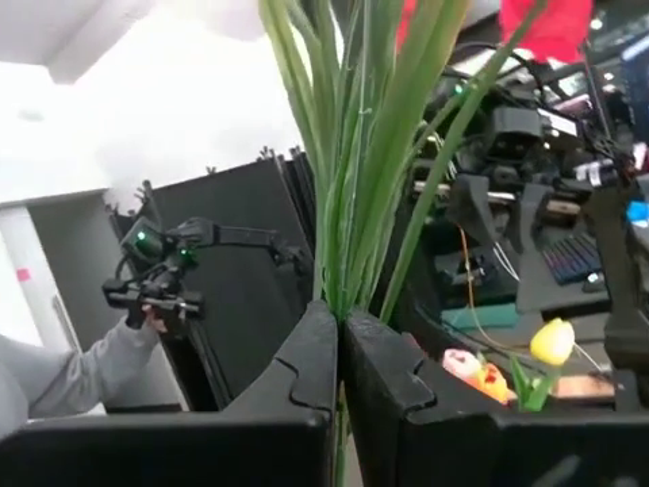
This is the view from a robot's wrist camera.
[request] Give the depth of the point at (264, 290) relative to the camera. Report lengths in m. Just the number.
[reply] 2.61
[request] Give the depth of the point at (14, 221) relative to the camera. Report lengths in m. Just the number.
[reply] 2.90
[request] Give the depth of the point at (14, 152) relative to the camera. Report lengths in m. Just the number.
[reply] 2.90
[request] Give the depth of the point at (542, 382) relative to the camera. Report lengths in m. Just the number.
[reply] 0.46
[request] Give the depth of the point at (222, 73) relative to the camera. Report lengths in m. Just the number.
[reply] 2.96
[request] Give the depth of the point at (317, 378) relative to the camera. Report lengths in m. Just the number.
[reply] 0.07
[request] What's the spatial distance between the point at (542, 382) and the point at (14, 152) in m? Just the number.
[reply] 3.50
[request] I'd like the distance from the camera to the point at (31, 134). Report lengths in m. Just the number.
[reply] 3.02
